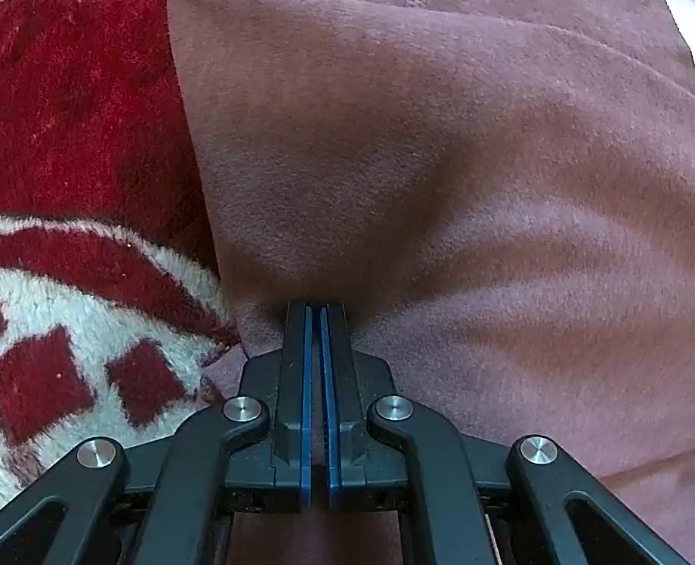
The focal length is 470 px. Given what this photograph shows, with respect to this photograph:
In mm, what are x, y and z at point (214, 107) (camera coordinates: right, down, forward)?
(-33, -43, 107)

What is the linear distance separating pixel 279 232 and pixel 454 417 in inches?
2.50

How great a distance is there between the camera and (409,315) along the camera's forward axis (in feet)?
0.385

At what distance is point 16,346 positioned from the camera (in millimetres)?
108

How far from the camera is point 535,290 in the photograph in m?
0.108

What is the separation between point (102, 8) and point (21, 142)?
58 millimetres

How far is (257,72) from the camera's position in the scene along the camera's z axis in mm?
102

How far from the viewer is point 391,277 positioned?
4.62 inches

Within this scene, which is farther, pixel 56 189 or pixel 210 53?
pixel 56 189

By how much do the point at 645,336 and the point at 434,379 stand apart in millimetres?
60

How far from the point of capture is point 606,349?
0.108m

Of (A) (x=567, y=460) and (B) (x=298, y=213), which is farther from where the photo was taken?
(B) (x=298, y=213)

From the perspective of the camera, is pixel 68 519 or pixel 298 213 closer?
pixel 68 519

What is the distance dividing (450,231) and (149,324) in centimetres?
8.6

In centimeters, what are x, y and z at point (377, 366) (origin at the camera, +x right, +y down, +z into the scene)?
(0.6, 1.8, 9.9)

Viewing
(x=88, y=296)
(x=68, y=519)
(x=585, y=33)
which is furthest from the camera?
(x=88, y=296)

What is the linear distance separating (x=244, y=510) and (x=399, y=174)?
0.260ft

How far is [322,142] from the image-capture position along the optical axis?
107 millimetres

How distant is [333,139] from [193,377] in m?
0.075

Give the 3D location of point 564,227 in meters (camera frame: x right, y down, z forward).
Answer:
(0.054, -0.012, 0.107)

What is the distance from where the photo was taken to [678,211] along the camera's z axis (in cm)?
10.8

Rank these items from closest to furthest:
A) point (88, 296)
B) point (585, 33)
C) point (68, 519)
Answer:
point (68, 519)
point (585, 33)
point (88, 296)

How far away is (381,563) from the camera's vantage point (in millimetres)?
99
